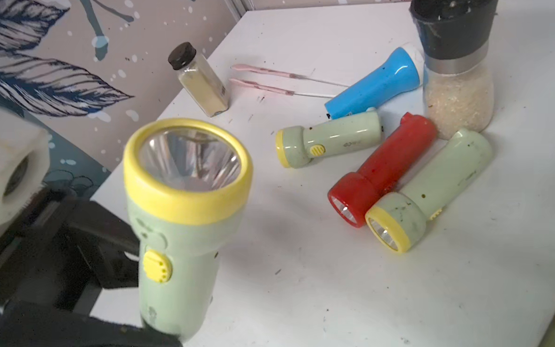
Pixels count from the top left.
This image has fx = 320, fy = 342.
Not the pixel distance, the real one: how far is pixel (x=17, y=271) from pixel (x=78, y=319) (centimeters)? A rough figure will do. It comes to 4 cm.
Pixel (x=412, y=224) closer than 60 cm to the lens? yes
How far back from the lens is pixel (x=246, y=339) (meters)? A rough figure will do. About 0.30 m from the camera.
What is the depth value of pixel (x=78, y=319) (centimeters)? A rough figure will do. Roughly 15 cm.
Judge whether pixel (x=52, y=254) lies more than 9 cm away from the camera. yes
